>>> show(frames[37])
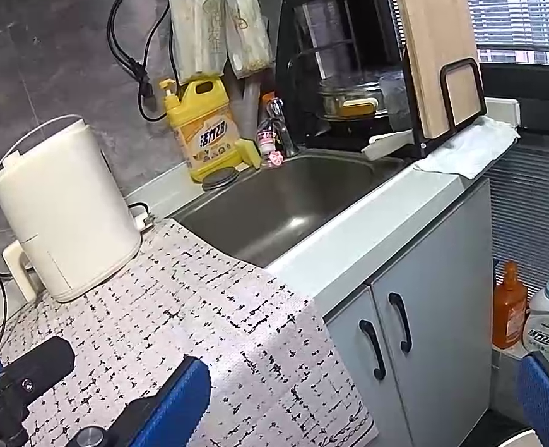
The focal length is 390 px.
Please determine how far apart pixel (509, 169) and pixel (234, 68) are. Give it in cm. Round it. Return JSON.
{"answer_cm": 67}
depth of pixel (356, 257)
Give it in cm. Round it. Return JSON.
{"answer_cm": 45}
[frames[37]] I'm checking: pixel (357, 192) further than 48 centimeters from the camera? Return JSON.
{"answer": true}
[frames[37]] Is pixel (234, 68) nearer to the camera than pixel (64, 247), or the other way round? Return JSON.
{"answer": "pixel (64, 247)"}
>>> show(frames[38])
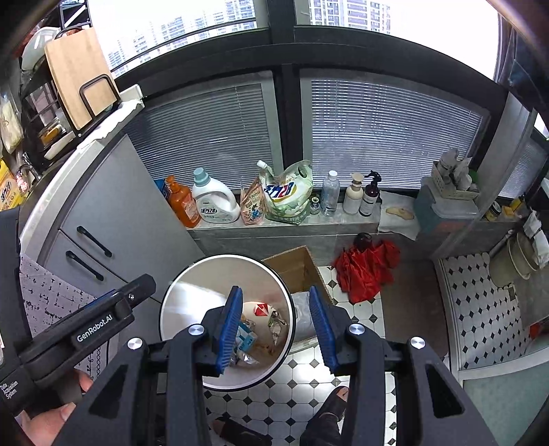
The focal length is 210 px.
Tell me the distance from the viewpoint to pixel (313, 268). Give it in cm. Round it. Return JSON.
{"answer_cm": 65}
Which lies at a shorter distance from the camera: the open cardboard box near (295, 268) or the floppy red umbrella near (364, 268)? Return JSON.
{"answer": "open cardboard box"}
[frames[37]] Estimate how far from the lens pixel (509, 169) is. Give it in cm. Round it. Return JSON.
{"answer_cm": 73}
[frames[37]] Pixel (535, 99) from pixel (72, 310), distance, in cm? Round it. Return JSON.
{"answer_cm": 90}
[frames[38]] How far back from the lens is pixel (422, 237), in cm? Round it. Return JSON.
{"answer_cm": 82}
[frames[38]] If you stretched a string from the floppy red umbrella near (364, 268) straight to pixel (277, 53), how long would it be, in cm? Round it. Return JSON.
{"answer_cm": 86}
